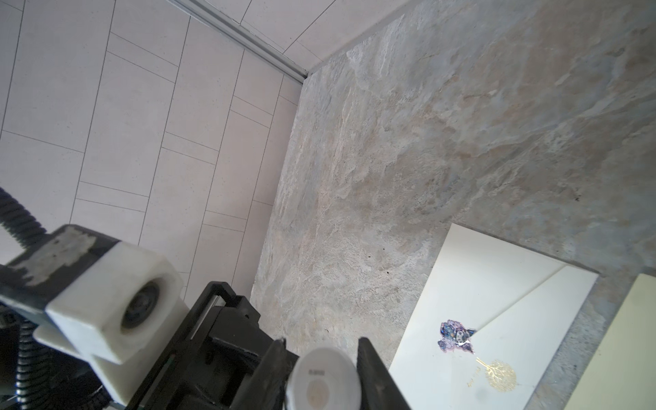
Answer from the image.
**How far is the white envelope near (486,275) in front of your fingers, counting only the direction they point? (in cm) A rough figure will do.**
11 centimetres

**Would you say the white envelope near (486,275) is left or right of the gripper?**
right

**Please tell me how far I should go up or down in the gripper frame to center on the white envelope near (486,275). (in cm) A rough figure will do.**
6 centimetres down

